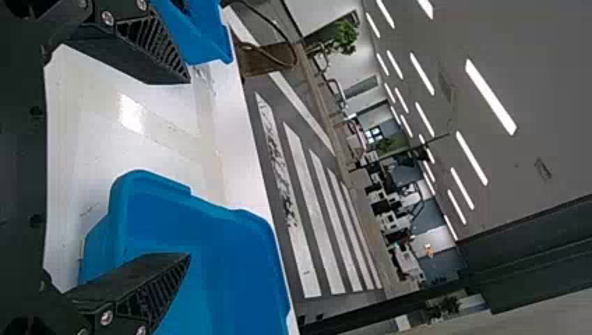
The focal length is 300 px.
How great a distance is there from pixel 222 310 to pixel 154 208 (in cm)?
17.3

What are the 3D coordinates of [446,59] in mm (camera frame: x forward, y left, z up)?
(5274, -2543, 1872)

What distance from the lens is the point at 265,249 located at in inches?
15.70

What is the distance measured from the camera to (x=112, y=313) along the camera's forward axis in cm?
11.6

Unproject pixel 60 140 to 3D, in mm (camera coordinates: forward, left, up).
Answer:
(272, 217, 23)

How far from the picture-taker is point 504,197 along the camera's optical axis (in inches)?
207.92

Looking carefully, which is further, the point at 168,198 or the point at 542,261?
the point at 542,261

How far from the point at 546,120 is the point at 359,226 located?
3.846 m

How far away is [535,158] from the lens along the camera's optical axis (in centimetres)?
375.5

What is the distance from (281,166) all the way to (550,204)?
3489 mm

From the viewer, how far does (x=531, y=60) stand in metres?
3.050

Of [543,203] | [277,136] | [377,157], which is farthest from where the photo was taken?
[377,157]

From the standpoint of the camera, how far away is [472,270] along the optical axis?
53.84 inches

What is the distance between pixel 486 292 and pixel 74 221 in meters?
1.581

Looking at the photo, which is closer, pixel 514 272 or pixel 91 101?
pixel 91 101

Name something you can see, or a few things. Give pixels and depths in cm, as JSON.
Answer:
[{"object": "plant", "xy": [345, 35], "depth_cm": 768.5}]

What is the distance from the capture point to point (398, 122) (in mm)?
7601

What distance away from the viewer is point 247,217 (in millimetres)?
381
